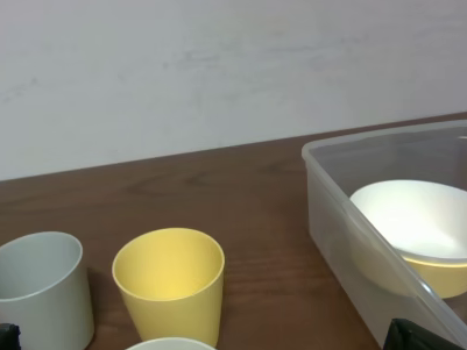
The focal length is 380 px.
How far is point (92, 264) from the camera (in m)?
0.394
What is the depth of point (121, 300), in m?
0.346
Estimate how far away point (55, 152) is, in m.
0.572
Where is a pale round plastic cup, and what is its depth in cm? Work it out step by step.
Location: (37, 264)
Opposite edges: (7, 243), (87, 345)
Apparent size = sqrt((87 - 7)^2 + (345 - 243)^2) = 130 px
Actual size ≈ 10.1 cm
Depth = focal length * actual size / apparent size = 380 * 10.1 / 130 = 29.5 cm
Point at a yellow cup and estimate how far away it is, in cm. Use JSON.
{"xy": [167, 266], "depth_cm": 30.0}
